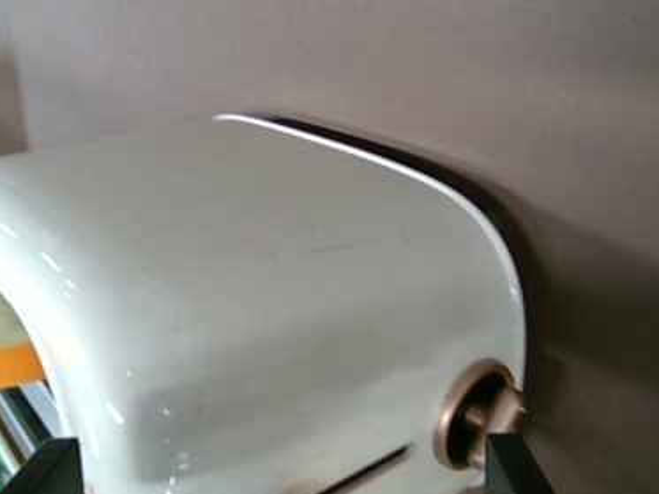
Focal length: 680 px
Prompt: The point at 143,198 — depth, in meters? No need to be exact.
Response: 0.24 meters from the camera.

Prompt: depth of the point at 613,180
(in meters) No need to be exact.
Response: 0.22 meters or so.

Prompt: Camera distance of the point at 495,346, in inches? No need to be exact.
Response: 9 inches from the camera.

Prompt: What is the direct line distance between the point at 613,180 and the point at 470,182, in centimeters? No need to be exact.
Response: I'd say 6 centimeters.

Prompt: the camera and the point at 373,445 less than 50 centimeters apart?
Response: Yes

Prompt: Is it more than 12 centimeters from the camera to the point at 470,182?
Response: Yes

